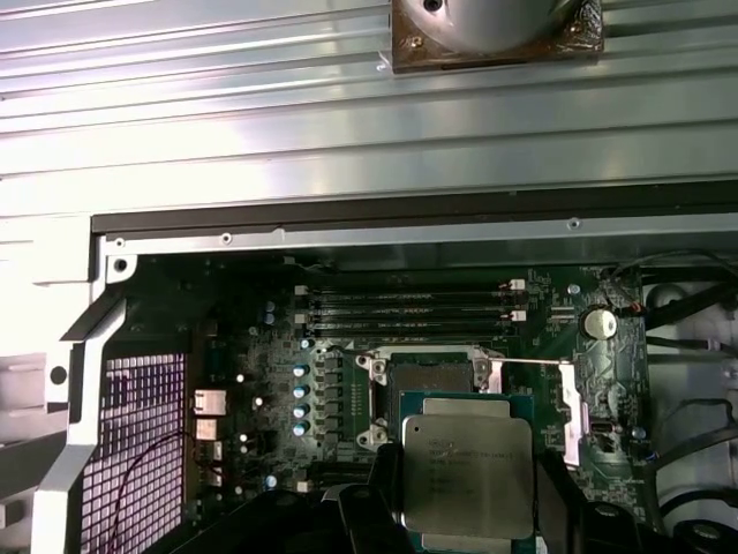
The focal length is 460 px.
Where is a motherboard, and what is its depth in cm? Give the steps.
Location: (314, 357)
Opposite edges: (190, 396), (648, 390)
Size in the image = √((648 − 190)² + (396 − 390)²) = 458 px
Physical size ≈ 30.4 cm
Distance = focal length × physical size ÷ size in the image = 460 × 30.4 ÷ 458 = 30.5 cm
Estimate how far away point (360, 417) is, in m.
0.32
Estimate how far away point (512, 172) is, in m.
0.34
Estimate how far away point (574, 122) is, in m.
0.33
